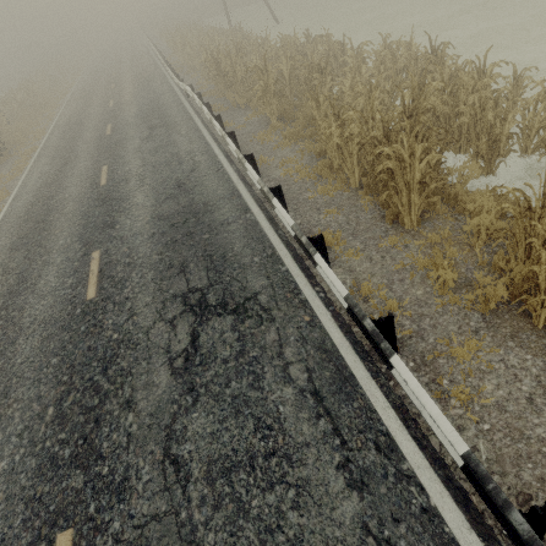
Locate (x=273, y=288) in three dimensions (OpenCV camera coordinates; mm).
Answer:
(7, 239, 6401)

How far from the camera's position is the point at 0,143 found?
2066cm

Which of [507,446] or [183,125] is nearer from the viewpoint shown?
[507,446]

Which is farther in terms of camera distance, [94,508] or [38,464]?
[38,464]

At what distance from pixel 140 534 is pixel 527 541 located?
3.40 meters

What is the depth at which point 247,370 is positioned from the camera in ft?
17.2

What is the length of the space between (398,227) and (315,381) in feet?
11.5

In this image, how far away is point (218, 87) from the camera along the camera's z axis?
60.1ft

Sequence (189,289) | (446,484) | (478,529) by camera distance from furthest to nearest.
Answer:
(189,289), (446,484), (478,529)

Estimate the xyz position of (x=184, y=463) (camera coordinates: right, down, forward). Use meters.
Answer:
(-1.00, 2.12, 4.46)

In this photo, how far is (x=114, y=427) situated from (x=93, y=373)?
115cm

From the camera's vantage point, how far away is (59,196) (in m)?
12.3

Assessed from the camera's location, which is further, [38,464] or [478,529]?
[38,464]

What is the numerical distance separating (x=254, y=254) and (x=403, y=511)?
4.66 meters

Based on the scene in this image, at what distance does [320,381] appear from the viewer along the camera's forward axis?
4.88 m

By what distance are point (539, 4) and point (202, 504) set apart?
23867 millimetres

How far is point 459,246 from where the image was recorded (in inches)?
247

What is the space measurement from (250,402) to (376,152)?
4.20m

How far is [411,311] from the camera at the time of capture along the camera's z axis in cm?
555

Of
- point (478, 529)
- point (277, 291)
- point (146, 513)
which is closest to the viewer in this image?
point (478, 529)

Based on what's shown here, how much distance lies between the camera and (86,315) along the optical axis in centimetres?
704

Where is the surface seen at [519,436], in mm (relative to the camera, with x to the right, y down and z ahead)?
(2478, 1635, 4031)
